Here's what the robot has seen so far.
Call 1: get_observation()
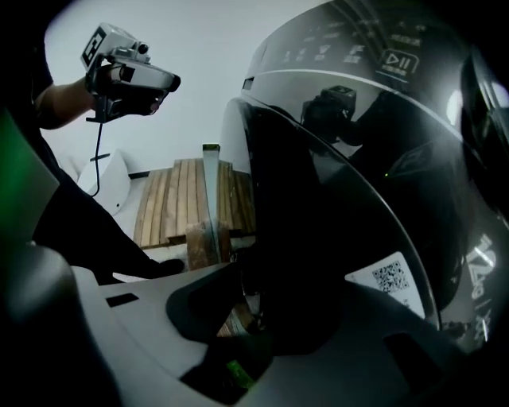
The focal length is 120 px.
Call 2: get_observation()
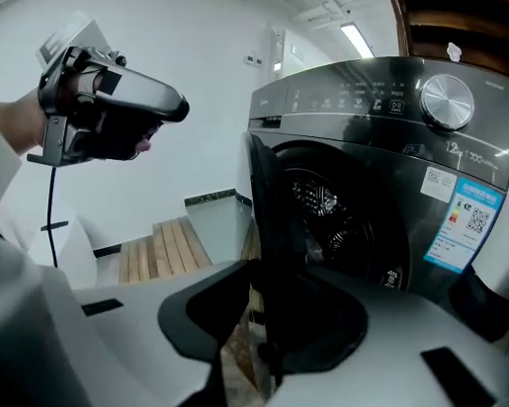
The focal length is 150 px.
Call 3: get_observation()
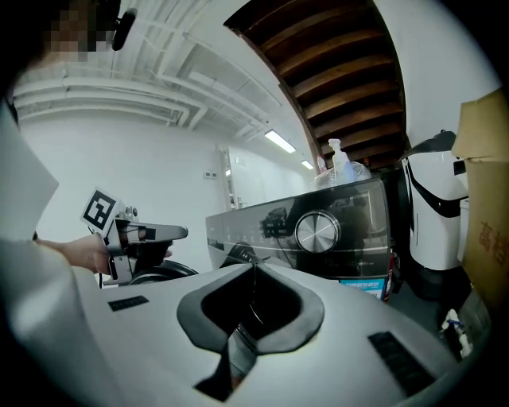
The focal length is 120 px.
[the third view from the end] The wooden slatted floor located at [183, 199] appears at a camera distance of 38 inches.
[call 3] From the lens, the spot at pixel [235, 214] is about 12 inches away.
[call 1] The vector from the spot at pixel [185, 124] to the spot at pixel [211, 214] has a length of 39 inches.
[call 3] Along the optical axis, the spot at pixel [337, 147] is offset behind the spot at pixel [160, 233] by 6 inches.
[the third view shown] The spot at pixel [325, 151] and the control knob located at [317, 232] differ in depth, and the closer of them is the control knob located at [317, 232].
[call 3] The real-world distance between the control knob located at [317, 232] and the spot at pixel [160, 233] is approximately 10 inches.
